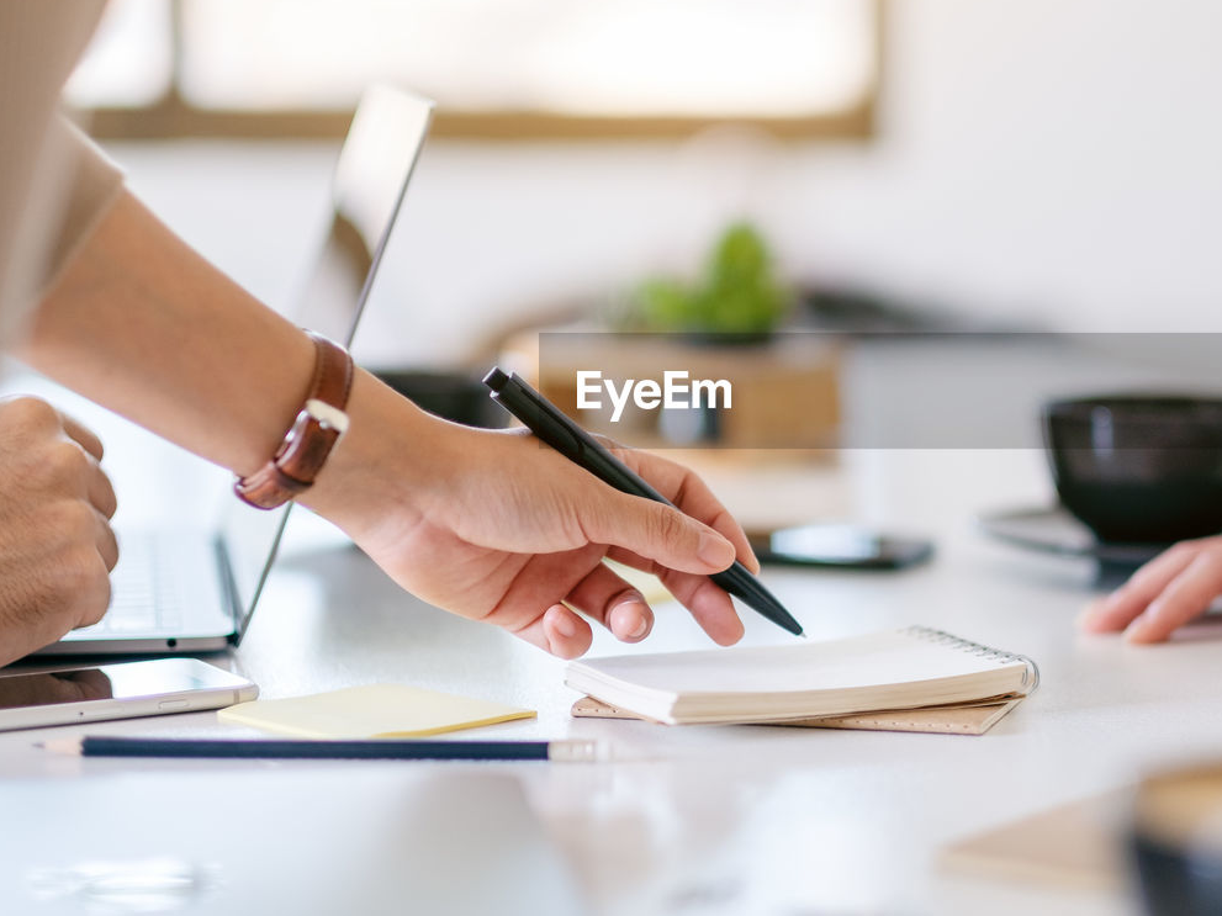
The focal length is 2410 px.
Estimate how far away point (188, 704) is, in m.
0.784
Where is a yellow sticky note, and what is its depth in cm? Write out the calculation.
Position in the image: (371, 713)
Endpoints: (217, 715), (533, 713)
Size in the image = sqrt((533 - 217)^2 + (715 - 713)^2) = 316 px
True size ≈ 10.1 cm
Distance = focal length * true size / size in the image = 2410 * 10.1 / 316 = 77.0 cm
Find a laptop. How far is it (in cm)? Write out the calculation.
Position in the image: (246, 535)
Endpoints: (151, 650), (416, 95)
Size in the image = sqrt((416 - 151)^2 + (650 - 95)^2) = 615 px
True size ≈ 24.5 cm
Distance = focal length * true size / size in the image = 2410 * 24.5 / 615 = 96.0 cm
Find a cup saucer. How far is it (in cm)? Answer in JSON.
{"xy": [1086, 544], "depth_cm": 104.7}
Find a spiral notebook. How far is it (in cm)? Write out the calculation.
Position in the image: (804, 678)
Endpoints: (567, 684), (1038, 672)
Size in the image = sqrt((1038 - 567)^2 + (684 - 672)^2) = 471 px
True size ≈ 15.4 cm
Distance = focal length * true size / size in the image = 2410 * 15.4 / 471 = 78.8 cm
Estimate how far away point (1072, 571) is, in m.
1.070
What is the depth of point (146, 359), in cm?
75.1
